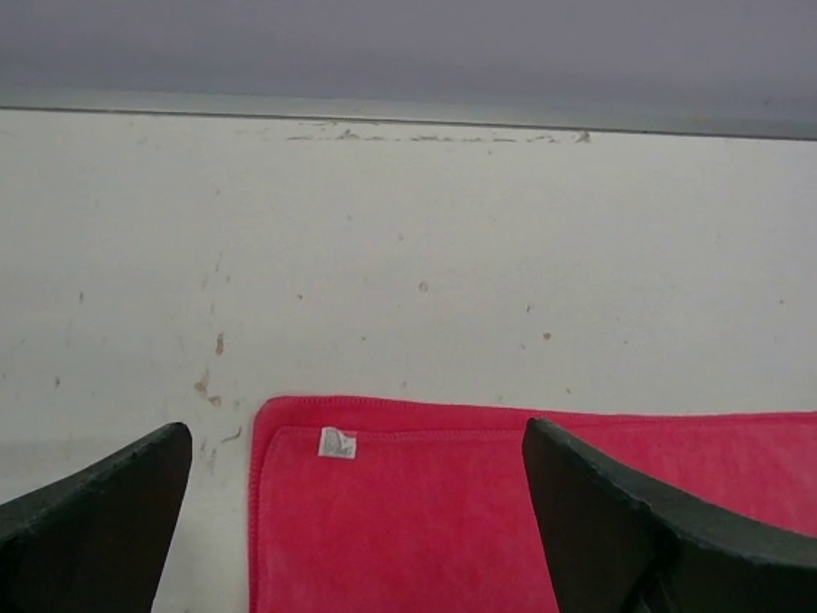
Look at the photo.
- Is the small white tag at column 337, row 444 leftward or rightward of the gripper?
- left
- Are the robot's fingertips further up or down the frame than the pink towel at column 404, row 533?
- up
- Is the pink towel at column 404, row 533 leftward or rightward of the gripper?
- right
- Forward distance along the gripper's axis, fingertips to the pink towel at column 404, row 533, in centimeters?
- ~7.3 centimeters
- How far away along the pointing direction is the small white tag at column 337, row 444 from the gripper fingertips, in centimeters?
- ~12.2 centimeters
